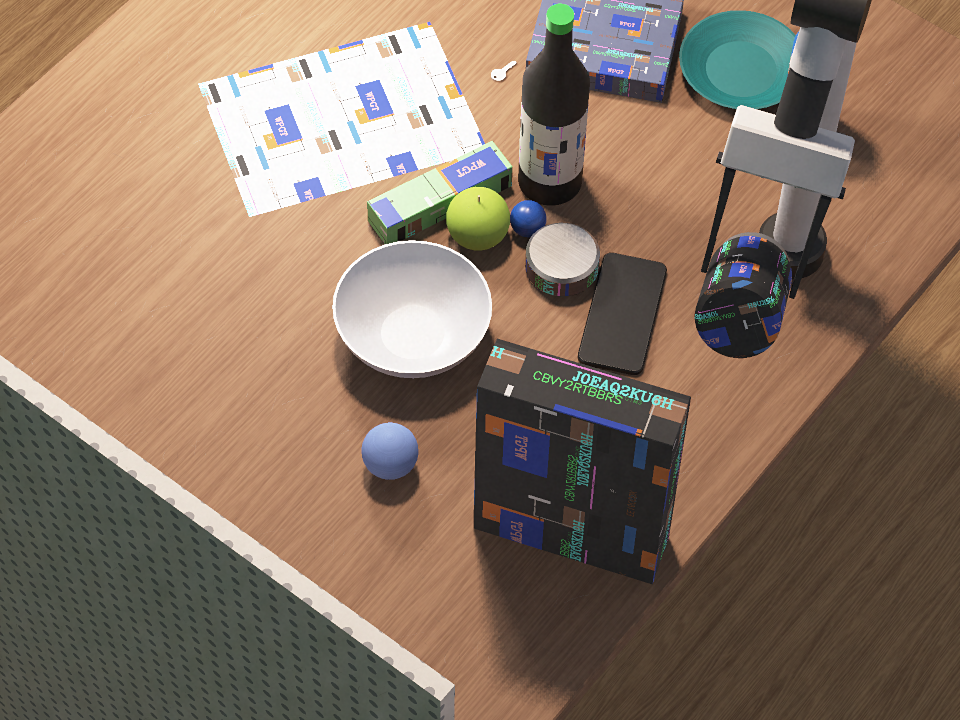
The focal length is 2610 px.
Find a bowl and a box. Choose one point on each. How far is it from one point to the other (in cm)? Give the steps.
Bowl: at (412, 308), depth ~ 297.8 cm
Box: at (577, 460), depth ~ 263.5 cm
Offset across the image ~ 23.8 cm
Depth offset = 297.8 - 263.5 = 34.3 cm
Total distance = sqrt(offset across the image**2 + depth offset**2) = sqrt(23.8**2 + 34.3**2) = 41.7 cm
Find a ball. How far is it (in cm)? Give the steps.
Location: (389, 451)
Opposite edges: (390, 423), (390, 479)
Span in the image = 479 - 423 = 56 px
True span ~ 6.1 cm
Depth = focal length * true span / span in the image = 2610 * 6.1 / 56 = 284.3 cm
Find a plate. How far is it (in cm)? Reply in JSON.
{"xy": [738, 58], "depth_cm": 318.3}
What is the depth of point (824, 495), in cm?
373.3
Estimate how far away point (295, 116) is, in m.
3.13
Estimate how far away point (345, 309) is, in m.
2.94
